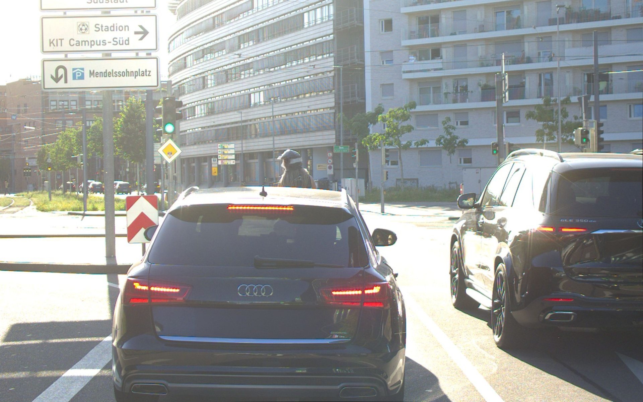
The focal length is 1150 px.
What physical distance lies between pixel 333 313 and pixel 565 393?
2547 millimetres

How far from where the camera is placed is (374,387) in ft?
21.3

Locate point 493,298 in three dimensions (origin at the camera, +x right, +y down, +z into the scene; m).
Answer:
(1.78, 1.03, 11.74)

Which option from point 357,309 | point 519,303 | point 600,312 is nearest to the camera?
point 357,309

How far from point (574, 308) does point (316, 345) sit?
3.32 m

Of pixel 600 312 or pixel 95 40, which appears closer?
pixel 600 312

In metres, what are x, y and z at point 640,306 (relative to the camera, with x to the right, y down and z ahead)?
(2.56, 0.87, 9.14)

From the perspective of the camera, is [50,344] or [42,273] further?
[42,273]

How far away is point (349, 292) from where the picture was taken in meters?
6.59

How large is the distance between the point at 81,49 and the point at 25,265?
3.73 meters

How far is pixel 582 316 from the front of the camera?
919cm

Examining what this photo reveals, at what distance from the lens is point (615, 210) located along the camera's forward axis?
9.29 metres

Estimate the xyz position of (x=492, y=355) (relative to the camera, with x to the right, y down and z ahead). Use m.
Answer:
(1.49, 1.36, 9.88)

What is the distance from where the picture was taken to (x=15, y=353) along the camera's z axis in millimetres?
10023

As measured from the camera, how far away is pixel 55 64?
21566mm

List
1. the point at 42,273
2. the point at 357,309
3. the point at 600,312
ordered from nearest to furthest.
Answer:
the point at 357,309
the point at 600,312
the point at 42,273

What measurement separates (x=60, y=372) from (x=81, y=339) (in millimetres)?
1839

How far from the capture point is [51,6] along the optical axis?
19.3 m

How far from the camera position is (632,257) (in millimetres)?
9162

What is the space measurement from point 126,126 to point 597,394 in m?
67.0

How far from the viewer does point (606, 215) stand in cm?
933

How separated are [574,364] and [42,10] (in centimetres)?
1268

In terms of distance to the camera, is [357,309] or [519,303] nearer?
[357,309]
